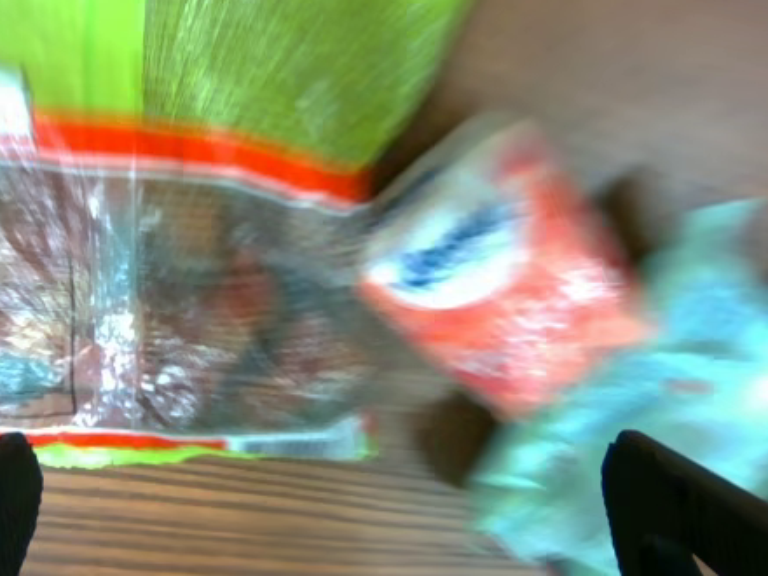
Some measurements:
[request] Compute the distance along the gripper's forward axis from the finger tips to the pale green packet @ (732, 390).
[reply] Estimated 0.060 meters.
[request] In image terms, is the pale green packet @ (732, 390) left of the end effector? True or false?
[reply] False
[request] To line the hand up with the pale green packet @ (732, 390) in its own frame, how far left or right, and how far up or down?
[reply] The gripper should go 0.119 meters to the right and 0.033 meters down.
